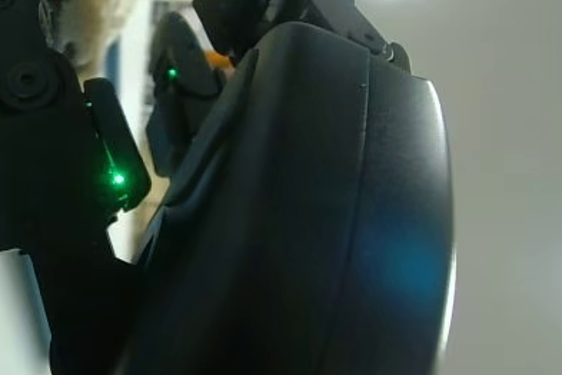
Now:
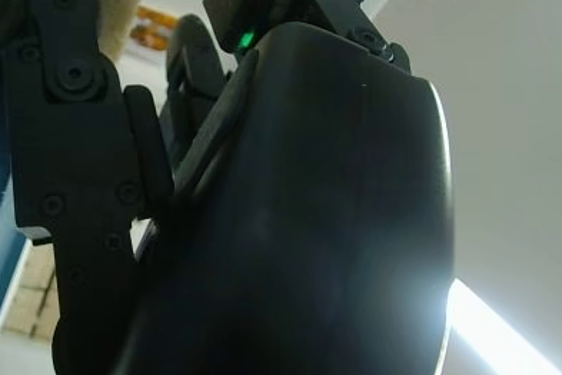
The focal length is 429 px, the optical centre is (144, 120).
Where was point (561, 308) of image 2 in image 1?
out of view
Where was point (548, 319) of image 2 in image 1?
out of view
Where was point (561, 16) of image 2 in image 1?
out of view
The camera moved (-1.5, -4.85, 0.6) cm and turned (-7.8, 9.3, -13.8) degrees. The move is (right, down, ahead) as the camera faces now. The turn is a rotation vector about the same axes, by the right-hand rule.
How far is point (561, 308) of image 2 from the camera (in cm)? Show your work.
Same point in image 1: out of view, so can't triangulate
Estimated depth ≈ 209.7 cm
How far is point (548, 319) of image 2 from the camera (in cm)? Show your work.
Same point in image 1: out of view, so can't triangulate
Estimated depth ≈ 212.5 cm
